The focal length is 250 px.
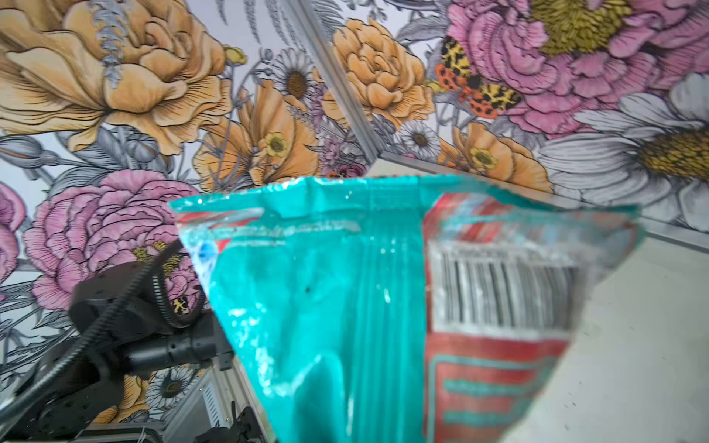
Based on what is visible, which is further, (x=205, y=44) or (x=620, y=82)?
(x=205, y=44)

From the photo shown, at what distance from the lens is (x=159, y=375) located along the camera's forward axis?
663 mm

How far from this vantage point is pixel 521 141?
0.453m

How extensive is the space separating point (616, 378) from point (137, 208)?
33.18 inches

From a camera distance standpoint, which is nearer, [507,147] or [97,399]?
[97,399]

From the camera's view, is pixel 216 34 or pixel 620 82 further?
pixel 216 34

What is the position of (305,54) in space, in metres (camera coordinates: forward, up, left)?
(0.595, 0.406, 0.101)

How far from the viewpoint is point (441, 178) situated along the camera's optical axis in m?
0.087

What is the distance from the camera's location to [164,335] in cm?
28.3

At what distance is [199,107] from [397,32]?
40.9 cm

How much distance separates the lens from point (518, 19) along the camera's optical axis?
318 mm

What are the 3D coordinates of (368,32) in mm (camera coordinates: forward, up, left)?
(491, 375, -41)

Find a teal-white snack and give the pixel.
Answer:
(383, 306)

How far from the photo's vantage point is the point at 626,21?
0.855 feet

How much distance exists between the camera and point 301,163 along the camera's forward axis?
0.696 meters

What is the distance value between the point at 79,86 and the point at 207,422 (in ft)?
2.395

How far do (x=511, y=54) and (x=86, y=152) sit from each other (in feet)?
2.293

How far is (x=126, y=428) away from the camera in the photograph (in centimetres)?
65.5
